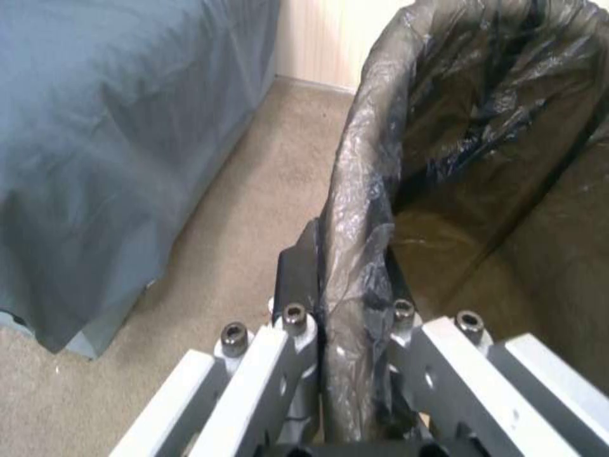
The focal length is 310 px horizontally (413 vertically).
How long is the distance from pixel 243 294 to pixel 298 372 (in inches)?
18.28

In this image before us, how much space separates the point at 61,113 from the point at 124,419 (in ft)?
1.000

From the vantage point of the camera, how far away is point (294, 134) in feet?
2.724

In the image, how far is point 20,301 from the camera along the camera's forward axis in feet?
0.923

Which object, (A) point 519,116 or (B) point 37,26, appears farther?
(B) point 37,26

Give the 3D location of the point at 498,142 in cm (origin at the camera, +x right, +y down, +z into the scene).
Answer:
(12.0, -4.1, 18.8)

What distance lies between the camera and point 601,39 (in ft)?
0.438

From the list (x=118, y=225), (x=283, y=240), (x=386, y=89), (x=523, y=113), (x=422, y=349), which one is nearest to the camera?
(x=422, y=349)

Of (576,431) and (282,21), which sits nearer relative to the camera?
(576,431)

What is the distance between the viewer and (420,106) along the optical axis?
166 millimetres

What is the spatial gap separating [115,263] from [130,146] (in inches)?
4.11

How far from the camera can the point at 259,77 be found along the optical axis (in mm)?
695

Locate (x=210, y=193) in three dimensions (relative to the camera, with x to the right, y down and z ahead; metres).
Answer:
(-0.204, -0.062, 0.682)

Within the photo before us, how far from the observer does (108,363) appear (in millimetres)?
459

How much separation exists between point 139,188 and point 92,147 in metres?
0.062

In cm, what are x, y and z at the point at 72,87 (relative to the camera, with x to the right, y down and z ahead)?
(-23.2, -10.8, 30.5)

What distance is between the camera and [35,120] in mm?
275

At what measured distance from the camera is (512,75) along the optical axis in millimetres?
157

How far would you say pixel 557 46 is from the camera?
14.2 cm

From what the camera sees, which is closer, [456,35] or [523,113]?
[456,35]

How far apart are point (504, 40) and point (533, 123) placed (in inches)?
2.21

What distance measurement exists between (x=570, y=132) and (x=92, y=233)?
40.7 centimetres

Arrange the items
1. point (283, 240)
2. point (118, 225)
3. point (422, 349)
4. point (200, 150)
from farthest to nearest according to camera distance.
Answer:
point (283, 240) → point (200, 150) → point (118, 225) → point (422, 349)
